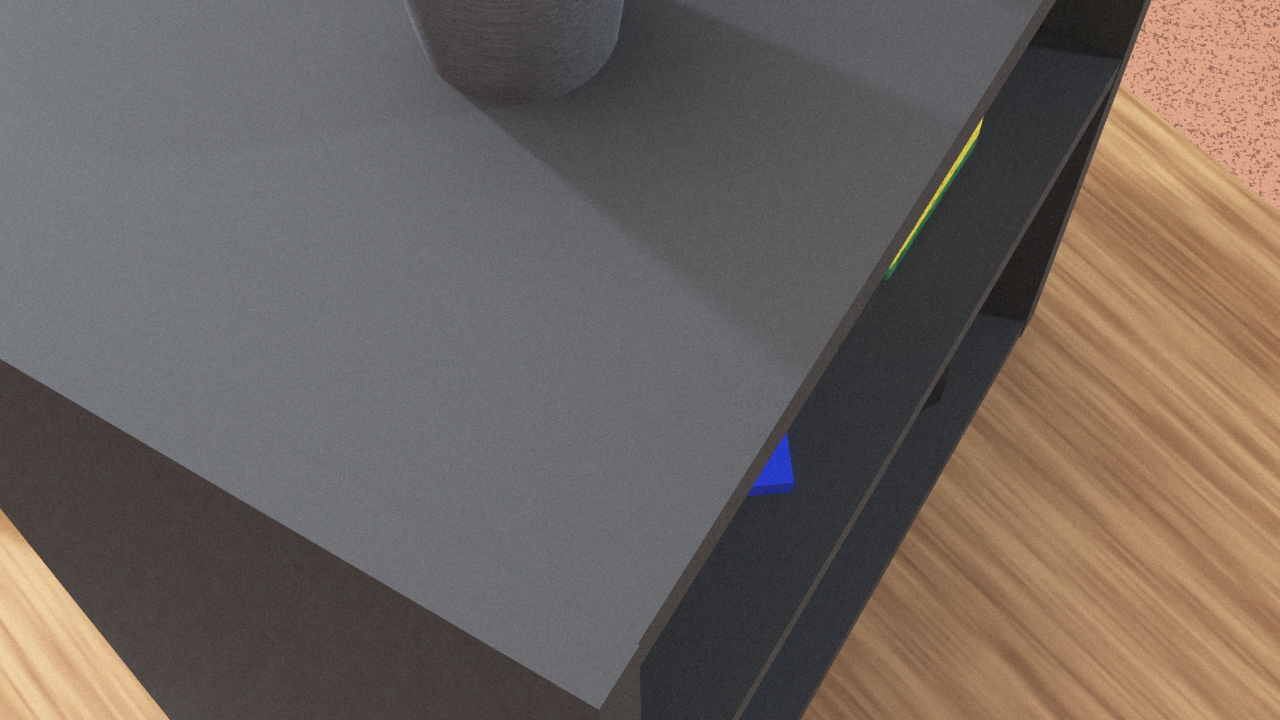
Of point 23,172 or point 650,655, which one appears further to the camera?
point 650,655

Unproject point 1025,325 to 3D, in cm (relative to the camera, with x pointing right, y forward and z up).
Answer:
(17.5, 80.5, 1.6)

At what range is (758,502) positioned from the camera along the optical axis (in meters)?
0.55

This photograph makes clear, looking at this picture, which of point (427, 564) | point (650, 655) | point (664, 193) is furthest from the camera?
point (650, 655)

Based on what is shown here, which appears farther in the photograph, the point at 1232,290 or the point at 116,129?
the point at 1232,290

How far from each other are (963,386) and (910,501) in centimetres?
6.2

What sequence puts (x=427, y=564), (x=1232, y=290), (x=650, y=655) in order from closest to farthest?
(x=427, y=564) < (x=650, y=655) < (x=1232, y=290)

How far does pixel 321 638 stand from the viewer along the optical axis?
41.0 cm

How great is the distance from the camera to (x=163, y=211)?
1.248 ft

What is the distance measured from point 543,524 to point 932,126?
0.13 m

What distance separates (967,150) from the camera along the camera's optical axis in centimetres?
60.4

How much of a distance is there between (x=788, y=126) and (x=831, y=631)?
379 millimetres

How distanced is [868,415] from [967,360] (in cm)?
23.5

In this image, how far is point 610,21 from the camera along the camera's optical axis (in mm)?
383

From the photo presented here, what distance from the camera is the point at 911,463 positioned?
2.510 feet

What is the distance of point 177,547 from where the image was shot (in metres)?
0.42

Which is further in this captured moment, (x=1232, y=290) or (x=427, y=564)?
(x=1232, y=290)

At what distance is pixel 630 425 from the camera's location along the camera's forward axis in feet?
1.16

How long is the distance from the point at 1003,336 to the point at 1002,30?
406mm

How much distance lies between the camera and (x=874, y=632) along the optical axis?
744mm

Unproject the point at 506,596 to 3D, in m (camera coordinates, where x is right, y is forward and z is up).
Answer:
(-0.025, 0.337, -0.045)

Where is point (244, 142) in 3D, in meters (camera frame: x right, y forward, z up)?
(-0.087, 0.389, 0.048)

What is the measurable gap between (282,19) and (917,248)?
0.26 meters
